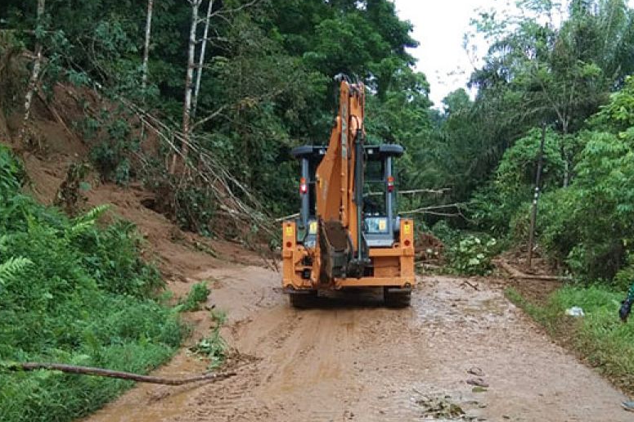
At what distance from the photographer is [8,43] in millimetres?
14605

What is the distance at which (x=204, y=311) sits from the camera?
33.2 ft

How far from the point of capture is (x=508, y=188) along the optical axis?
21319 millimetres

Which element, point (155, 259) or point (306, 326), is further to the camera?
point (155, 259)

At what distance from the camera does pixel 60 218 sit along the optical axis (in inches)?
414

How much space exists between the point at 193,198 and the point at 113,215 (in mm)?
2727

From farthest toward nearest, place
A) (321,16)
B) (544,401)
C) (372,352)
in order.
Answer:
(321,16) > (372,352) > (544,401)

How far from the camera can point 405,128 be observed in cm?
2727

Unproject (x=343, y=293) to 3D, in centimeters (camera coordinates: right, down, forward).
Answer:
(49, 153, 1216)

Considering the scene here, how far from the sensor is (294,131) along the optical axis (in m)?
22.2

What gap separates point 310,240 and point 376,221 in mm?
1440

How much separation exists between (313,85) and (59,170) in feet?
28.9

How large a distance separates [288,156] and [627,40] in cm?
1203

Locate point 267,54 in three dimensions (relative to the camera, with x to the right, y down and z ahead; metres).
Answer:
(-1.44, -4.55, 19.33)

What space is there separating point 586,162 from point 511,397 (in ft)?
27.7

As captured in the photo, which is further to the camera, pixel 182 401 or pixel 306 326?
pixel 306 326

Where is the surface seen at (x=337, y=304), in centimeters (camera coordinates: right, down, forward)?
(36, 165, 1156)

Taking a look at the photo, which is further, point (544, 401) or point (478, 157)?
point (478, 157)

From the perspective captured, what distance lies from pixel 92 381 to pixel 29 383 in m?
0.78

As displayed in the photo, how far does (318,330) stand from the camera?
30.4 ft

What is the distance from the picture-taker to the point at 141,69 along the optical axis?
17189 millimetres

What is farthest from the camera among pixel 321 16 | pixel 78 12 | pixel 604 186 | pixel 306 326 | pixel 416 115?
pixel 416 115

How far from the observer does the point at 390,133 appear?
22679 mm
